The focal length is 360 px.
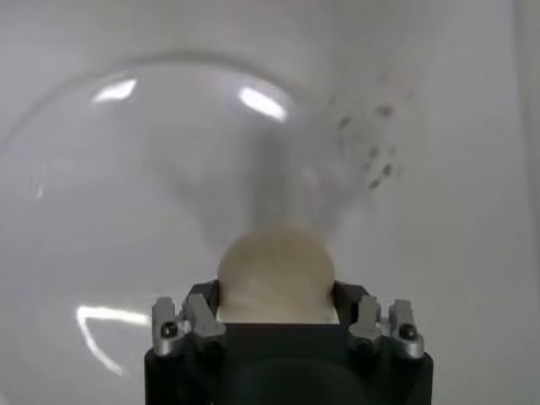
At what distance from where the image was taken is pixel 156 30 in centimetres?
31.5

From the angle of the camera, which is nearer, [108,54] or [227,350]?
[227,350]

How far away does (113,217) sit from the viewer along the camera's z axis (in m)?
0.296

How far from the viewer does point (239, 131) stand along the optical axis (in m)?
0.311

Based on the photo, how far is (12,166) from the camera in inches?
10.61

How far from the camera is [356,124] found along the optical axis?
341 mm

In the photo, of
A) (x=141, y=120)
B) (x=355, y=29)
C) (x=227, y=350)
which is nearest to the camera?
(x=227, y=350)

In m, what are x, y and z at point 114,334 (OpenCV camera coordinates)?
(-0.129, 0.109, 0.292)

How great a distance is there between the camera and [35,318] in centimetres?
28.1

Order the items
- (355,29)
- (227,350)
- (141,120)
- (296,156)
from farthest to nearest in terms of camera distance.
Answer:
(355,29) → (296,156) → (141,120) → (227,350)

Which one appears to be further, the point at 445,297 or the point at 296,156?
the point at 445,297

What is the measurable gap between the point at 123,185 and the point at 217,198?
79 mm

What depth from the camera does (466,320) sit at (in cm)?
35.0

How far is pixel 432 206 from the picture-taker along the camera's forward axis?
350 mm

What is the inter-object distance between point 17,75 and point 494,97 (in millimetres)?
444

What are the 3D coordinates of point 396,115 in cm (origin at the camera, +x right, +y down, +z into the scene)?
(12.1, -8.4, 34.9)

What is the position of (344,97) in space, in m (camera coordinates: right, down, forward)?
(0.070, -0.099, 0.341)

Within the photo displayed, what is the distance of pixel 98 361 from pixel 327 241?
0.218 meters

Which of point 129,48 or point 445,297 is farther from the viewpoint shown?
point 445,297

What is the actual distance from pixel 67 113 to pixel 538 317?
47.2 cm

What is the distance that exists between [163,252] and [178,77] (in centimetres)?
14.6

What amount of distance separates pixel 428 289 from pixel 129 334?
0.897ft

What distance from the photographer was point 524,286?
36.2 centimetres
